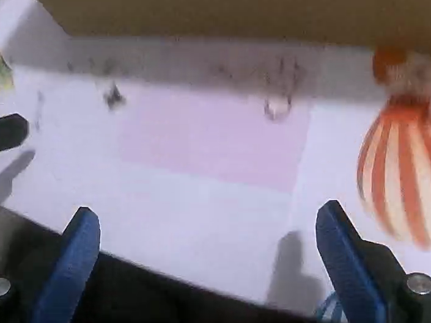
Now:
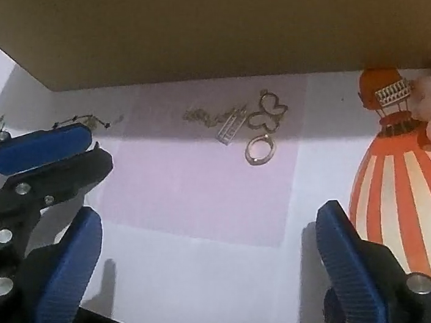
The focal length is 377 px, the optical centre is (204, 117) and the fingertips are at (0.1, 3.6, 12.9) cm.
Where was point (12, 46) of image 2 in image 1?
out of view
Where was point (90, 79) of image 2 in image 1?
[112, 28]
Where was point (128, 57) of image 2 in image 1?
[154, 13]
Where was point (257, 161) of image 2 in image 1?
[274, 116]
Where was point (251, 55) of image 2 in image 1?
[278, 23]
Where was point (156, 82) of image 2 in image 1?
[180, 38]
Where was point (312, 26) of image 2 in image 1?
[339, 5]
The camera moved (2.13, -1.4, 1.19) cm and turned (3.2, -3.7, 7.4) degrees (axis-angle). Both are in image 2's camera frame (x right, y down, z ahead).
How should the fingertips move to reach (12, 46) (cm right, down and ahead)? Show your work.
In image 1: out of view, so can't triangulate
Estimated depth ≈ 20.6 cm
Right of the camera ≈ -11.7 cm
Down from the camera ≈ -4.3 cm
Offset = (right, down, depth) − fingertips = (-11.7, -4.3, 20.6) − (0.1, 3.6, 12.9) = (-11.8, -7.9, 7.7) cm
Between the fingers? no
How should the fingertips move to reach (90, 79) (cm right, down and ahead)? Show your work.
In image 1: (112, 28)
Lens distortion: small
Without the rotation = (112, 28) rotated by (-3.2, 3.7, -7.4) degrees = (129, 62)
Disparity in x = 129 − 90 = 39 px
Pixels from centre = 129 − 204 = -75 px
Depth = (focal length × move right − pixels from centre × move ahead) ÷ disparity = (377 × 2.13 − (-75) × 1.19) ÷ 39 = (803.01 − (-89.25)) ÷ 39 = 892.26 ÷ 39 = 22.9 cm
Right of the camera ≈ -7.2 cm
Down from the camera ≈ -2.4 cm
Offset = (right, down, depth) − fingertips = (-7.2, -2.4, 22.9) − (0.1, 3.6, 12.9) = (-7.3, -6.0, 10.0) cm
Between the fingers? no
